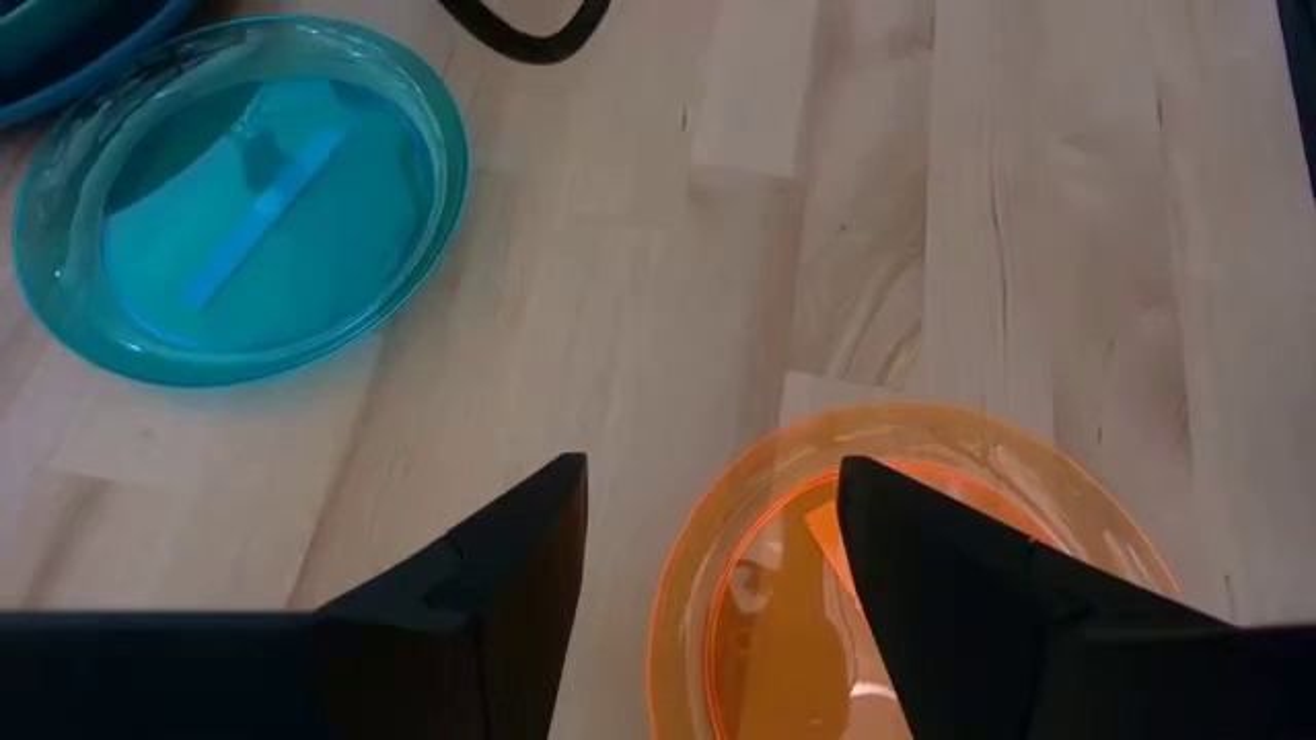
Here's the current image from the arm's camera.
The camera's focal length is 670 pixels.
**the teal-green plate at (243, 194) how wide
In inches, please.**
6.2 inches

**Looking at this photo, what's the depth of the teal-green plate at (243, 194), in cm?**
24.5 centimetres

